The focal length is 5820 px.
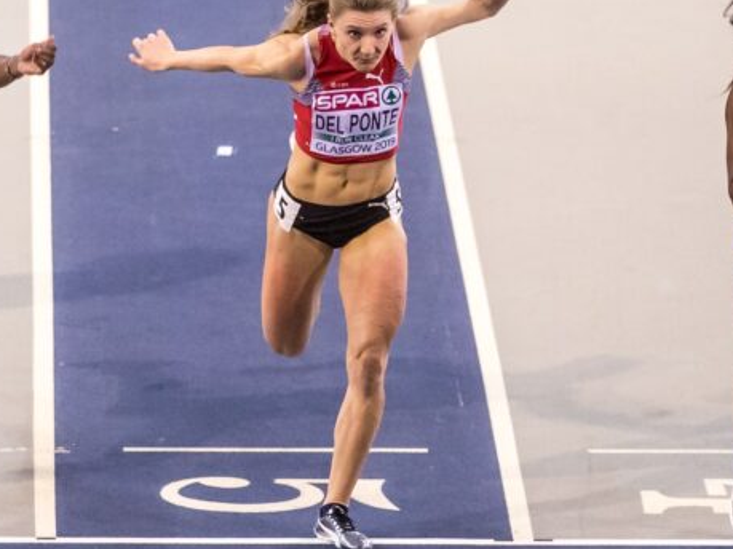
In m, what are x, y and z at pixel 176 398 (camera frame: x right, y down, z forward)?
(-0.73, 0.47, 22.33)

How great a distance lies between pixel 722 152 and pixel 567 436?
4533 mm

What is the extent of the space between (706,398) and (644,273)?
1.89m

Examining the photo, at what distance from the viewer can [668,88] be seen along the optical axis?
90.3 ft

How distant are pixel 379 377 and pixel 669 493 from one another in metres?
2.08

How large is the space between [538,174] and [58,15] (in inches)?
126

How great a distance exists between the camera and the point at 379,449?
21.8m

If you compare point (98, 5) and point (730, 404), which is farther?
point (98, 5)

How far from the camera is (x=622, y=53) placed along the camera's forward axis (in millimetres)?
28074

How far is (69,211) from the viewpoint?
2530 cm

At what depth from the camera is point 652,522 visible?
68.1 ft

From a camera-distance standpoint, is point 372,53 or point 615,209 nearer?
point 372,53

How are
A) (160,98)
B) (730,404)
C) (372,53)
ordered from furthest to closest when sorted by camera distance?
(160,98) > (730,404) > (372,53)

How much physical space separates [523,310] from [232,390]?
1896 millimetres

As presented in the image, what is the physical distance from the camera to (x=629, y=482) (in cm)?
2145

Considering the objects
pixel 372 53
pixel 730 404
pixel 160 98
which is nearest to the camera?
pixel 372 53

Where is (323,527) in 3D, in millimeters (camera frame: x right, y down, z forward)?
(-148, 872, 20041)

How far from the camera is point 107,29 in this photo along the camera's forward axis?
1106 inches

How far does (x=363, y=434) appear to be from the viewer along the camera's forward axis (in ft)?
64.5

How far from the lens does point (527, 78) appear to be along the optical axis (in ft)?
91.2

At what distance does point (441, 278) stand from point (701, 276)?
3.68 ft

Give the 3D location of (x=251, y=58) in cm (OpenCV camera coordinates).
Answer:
(-38, -71, 1919)

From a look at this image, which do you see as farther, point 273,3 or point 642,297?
point 273,3
